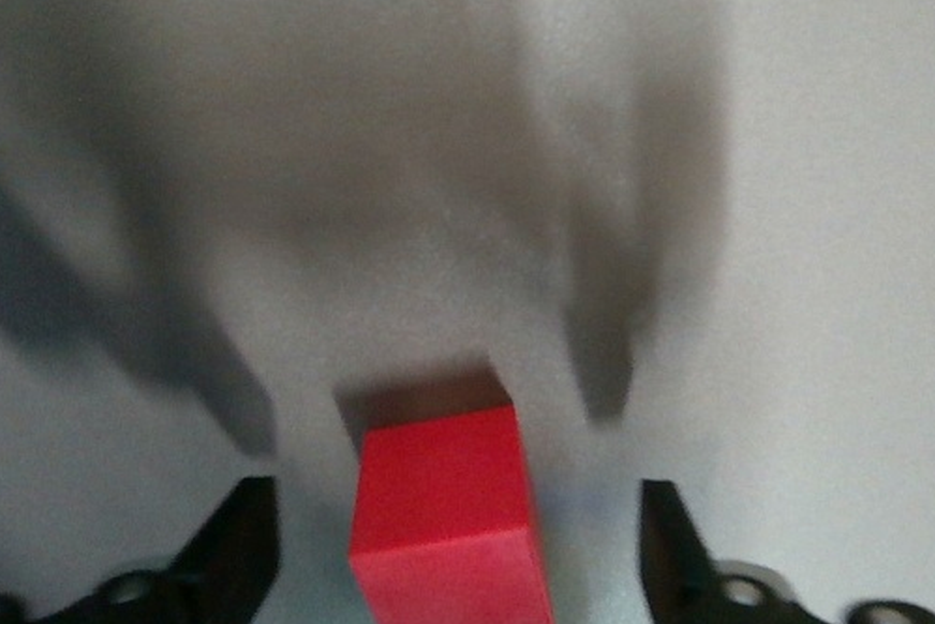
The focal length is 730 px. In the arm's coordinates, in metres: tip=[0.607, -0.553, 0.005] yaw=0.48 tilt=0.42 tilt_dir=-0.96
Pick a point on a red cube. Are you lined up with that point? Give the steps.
Red cube: at (446, 563)
Where the gripper would land: (458, 535)
Error right in the picture ≈ -0.002 m
Error up in the picture ≈ 0.022 m (measured parallel to the ground, though from here the point appears below the landing spot)
Picture right, in the arm's axes = (cos(yaw), sin(yaw)) = (cos(0.48), sin(0.48)) = (0.887, 0.462)
Picture up, in the arm's axes = (-sin(yaw), cos(yaw)) = (-0.462, 0.887)
Move = error right · picture right + error up · picture up = -0.002 · (0.887, 0.462) + 0.022 · (-0.462, 0.887) = (-0.012, 0.019) m
Goal = tip + move = (0.607, -0.553) + (-0.012, 0.019) = (0.595, -0.534) m
Length of the move = √((-0.012)² + 0.019²) = 0.022 m
Lined up (within 0.02 m)? 0.022 ≥ 0.02, so no
